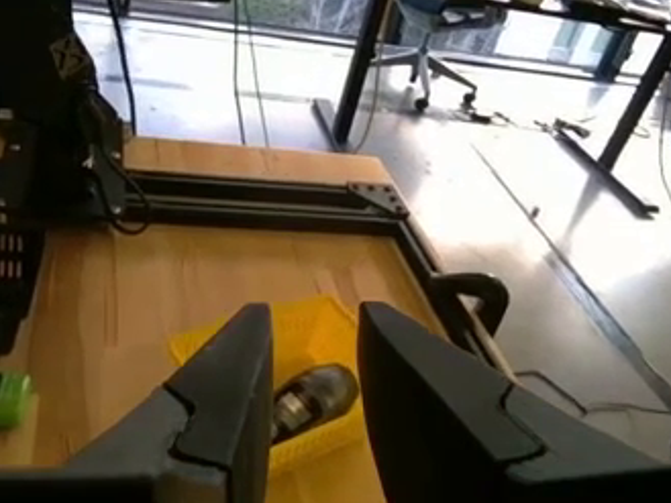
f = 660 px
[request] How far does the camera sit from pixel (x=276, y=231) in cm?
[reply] 70.8
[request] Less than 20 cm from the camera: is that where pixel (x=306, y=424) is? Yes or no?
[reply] no
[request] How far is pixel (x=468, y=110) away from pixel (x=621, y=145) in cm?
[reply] 76.1
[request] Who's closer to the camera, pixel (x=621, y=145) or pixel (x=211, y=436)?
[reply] pixel (x=211, y=436)
